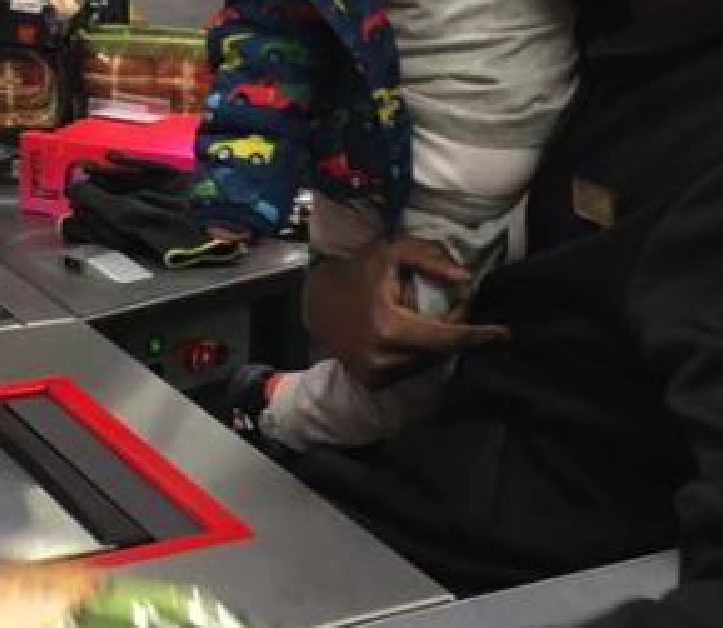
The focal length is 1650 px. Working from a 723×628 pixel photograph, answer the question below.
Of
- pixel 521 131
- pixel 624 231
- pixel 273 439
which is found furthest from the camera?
pixel 273 439

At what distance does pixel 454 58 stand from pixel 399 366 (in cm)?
27

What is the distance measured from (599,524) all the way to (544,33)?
1.38 feet

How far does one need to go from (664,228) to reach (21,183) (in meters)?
1.42

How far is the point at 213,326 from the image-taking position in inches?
84.8

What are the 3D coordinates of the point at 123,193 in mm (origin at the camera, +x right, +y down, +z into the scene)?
(-328, -166, 2282)

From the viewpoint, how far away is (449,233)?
147 cm

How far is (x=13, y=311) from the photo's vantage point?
1.94 m

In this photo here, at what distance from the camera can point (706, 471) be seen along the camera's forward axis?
1.02 metres

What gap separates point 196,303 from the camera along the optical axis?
205cm

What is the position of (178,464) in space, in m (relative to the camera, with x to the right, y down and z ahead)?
(-0.17, 0.14, 1.54)

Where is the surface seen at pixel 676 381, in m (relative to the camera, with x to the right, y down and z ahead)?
(0.20, 0.04, 1.05)

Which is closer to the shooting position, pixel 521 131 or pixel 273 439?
pixel 521 131

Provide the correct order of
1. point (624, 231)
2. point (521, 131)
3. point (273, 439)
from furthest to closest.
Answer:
point (273, 439) → point (521, 131) → point (624, 231)

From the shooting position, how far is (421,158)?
4.80 feet

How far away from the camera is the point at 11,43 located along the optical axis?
2.54 m

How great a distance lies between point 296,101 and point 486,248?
22 centimetres

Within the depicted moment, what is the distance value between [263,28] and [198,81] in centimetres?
118

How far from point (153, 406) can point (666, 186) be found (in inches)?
26.8

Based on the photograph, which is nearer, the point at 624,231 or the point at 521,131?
the point at 624,231

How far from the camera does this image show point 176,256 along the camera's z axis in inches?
83.4

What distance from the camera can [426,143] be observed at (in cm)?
146
